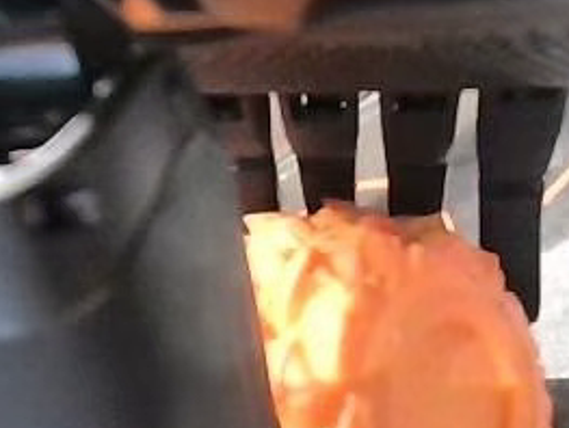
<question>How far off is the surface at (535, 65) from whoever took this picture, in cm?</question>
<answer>7.8 cm</answer>
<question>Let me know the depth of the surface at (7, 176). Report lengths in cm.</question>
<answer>4.7 cm</answer>
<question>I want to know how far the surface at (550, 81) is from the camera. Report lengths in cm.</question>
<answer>8.8 cm</answer>
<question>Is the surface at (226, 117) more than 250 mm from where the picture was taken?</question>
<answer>no</answer>
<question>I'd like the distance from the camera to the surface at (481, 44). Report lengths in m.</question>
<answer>0.067 m</answer>
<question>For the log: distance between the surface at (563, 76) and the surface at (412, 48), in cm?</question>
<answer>2.7 cm</answer>
